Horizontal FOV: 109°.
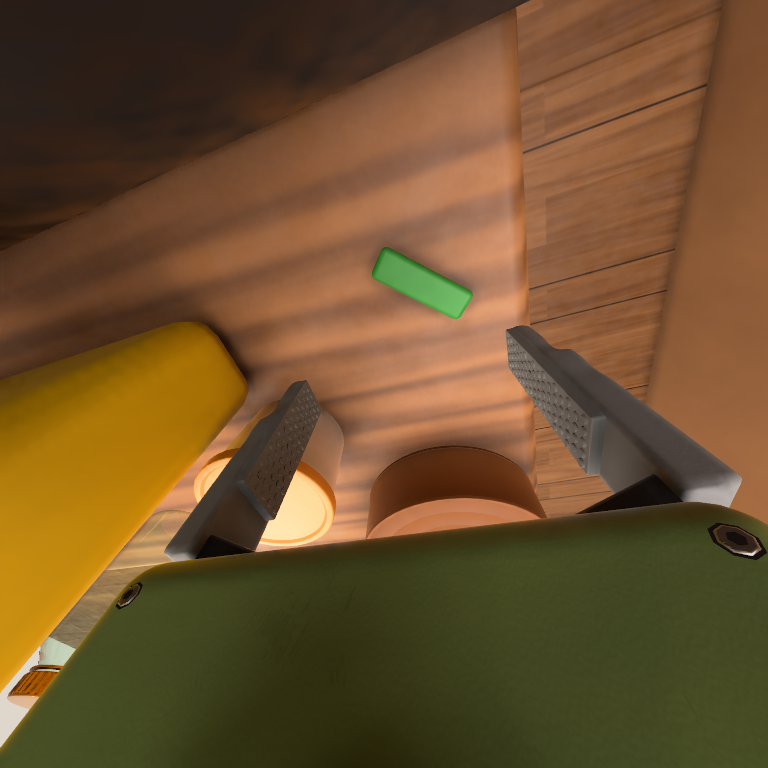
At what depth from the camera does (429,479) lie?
0.784 feet

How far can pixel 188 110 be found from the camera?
117mm

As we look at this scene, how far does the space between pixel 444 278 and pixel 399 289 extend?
3.1 cm

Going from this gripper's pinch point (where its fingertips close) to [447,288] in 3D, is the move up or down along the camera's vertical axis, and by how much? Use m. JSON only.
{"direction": "up", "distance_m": 0.059}

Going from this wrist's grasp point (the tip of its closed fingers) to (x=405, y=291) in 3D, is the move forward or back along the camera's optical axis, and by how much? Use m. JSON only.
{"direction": "forward", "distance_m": 0.041}

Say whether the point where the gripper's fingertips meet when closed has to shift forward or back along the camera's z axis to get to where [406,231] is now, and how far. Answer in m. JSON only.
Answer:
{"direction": "forward", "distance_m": 0.031}

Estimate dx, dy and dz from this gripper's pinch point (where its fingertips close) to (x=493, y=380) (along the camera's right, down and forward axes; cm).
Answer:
(8.1, 0.2, 8.2)

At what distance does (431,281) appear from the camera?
18.2 cm

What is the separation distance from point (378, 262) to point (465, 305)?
0.066 m

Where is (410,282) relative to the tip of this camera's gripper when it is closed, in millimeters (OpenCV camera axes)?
(7, -63, 38)

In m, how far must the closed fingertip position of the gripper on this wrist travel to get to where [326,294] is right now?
0.097

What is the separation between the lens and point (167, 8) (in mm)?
74

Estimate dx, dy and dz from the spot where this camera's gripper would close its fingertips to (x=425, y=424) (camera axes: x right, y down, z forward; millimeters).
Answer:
(28, 43, 110)

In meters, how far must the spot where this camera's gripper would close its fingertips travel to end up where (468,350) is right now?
0.093

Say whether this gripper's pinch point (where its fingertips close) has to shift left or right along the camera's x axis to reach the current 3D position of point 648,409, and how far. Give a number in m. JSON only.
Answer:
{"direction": "right", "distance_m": 0.054}

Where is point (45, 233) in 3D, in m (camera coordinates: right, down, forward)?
(-0.237, -0.105, 0.191)

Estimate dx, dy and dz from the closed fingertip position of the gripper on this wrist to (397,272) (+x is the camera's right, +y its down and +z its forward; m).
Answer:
(-0.002, -0.069, 0.035)

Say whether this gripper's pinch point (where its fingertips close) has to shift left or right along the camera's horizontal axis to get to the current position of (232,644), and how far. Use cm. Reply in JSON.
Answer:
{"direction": "left", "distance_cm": 3.2}

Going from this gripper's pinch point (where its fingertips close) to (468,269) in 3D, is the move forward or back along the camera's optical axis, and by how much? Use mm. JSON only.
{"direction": "forward", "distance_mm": 41}

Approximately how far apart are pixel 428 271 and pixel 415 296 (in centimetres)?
1.8
